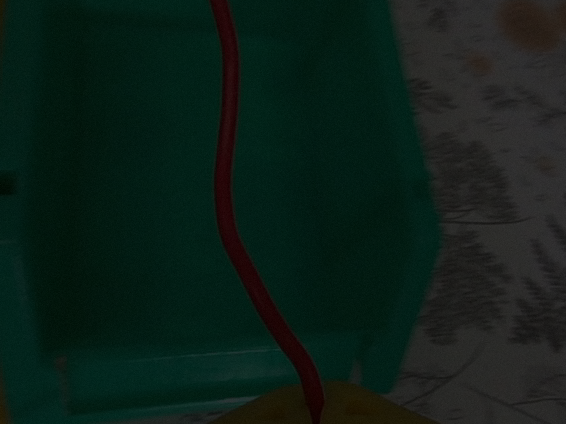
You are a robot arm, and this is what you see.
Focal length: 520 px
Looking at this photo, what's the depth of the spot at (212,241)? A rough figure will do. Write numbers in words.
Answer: twenty-one centimetres
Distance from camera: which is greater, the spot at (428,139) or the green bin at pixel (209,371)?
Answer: the spot at (428,139)
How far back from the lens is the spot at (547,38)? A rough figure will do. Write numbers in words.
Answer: thirty-one centimetres
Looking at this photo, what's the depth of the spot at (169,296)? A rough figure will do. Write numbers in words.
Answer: twenty centimetres
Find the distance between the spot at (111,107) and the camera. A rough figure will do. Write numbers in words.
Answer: twenty-two centimetres
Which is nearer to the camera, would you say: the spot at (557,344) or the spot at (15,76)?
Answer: the spot at (15,76)
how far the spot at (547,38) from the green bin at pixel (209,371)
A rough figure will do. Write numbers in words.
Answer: twenty-eight centimetres
